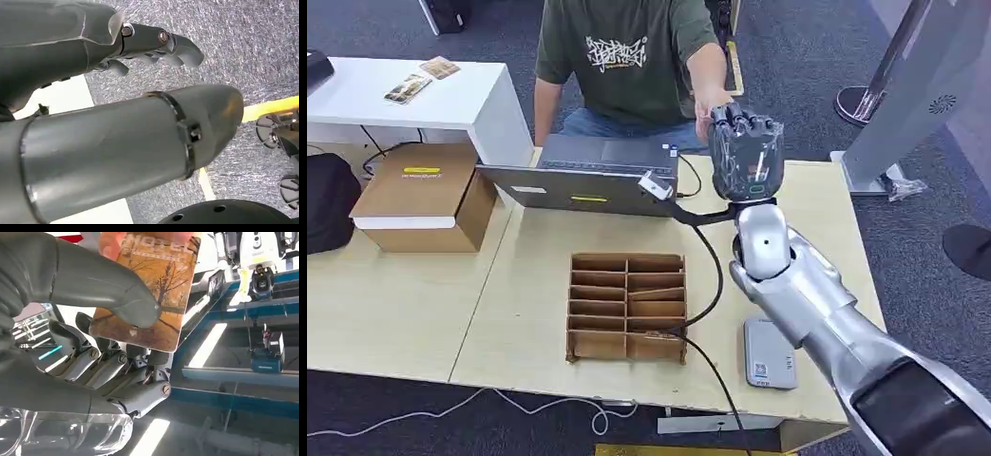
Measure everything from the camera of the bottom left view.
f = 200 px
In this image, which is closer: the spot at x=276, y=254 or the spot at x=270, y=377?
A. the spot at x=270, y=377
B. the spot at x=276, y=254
B. the spot at x=276, y=254
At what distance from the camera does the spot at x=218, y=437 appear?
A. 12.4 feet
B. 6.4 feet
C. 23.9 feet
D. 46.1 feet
B. 6.4 feet
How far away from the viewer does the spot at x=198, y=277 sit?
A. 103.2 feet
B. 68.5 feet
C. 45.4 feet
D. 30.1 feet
D. 30.1 feet
